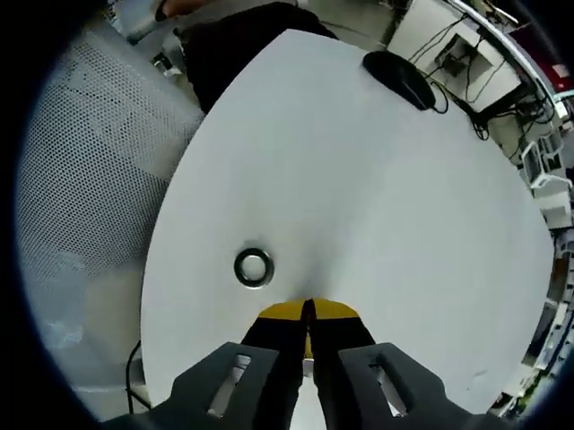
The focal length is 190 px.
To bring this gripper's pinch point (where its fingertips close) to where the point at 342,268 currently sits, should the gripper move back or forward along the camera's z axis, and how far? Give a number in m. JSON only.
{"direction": "forward", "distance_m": 0.042}

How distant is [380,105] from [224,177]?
0.204m

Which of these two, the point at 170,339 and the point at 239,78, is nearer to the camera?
the point at 170,339

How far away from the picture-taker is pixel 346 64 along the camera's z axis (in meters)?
0.201

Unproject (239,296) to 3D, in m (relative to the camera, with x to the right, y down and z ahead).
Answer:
(-0.058, 0.078, 0.162)

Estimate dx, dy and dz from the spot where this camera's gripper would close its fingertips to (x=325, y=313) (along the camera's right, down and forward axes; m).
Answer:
(0.002, -0.003, -0.037)

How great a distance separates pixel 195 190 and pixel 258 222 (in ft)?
0.253

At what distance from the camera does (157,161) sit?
6.55 inches

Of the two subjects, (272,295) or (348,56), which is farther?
(348,56)

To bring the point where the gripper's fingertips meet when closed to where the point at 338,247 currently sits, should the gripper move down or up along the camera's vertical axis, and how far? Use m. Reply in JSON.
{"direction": "up", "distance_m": 0.025}

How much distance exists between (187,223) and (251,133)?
0.373 feet

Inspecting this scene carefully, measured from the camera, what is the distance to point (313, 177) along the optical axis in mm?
179

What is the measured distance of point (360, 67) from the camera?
20.2 centimetres

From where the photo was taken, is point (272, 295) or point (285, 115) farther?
point (285, 115)

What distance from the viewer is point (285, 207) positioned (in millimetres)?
175

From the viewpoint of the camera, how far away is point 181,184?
6.81 inches

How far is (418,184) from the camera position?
185 millimetres

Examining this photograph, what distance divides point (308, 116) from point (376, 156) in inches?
3.34

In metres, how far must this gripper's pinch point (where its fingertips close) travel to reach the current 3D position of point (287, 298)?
0.049

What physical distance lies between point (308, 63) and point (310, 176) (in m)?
0.172

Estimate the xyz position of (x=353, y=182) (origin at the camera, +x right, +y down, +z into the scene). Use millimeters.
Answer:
(53, -32, 181)

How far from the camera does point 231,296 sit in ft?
0.532

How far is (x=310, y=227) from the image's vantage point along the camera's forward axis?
17.3 cm

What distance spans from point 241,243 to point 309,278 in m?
0.071

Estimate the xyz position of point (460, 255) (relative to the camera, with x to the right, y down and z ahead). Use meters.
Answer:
(0.208, 0.053, 0.177)
